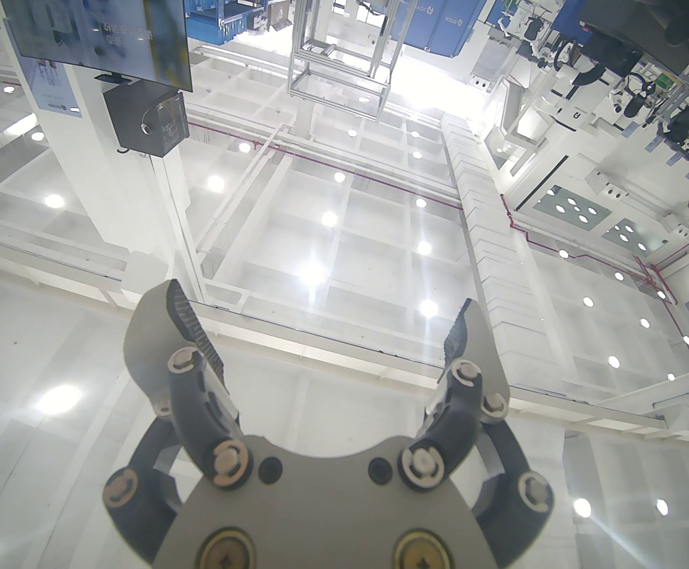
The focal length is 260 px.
The spot at <346, 395> appears at a camera distance of 9.8 ft.
As for the spot at <373, 247> and the spot at <92, 483>, the farther away is the spot at <373, 247>.
The direct distance between the spot at <350, 397> and the spot at <105, 351> works out to 9.1 ft.
The estimated depth of the spot at <68, 449> from the camera is 7.0 ft.
In this image, the depth of the spot at <350, 397> is roughly 9.8 ft.
The spot at <105, 351> is at a depth of 8.9 ft.
